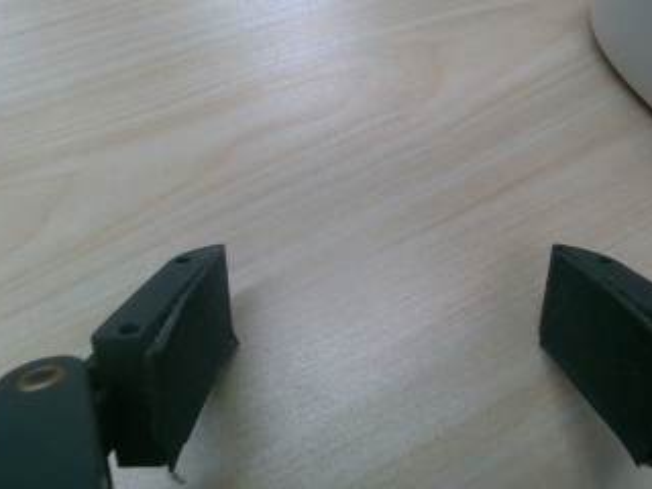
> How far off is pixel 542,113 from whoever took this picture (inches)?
Pixel 542,113 sits about 6.4 in away.
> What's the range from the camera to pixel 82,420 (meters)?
About 0.056 m from the camera.
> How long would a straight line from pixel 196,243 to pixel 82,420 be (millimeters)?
My estimate is 88 mm.
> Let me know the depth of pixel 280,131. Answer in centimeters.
About 16.1 cm.
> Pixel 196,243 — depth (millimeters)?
140 mm from the camera.
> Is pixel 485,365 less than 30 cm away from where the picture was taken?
yes
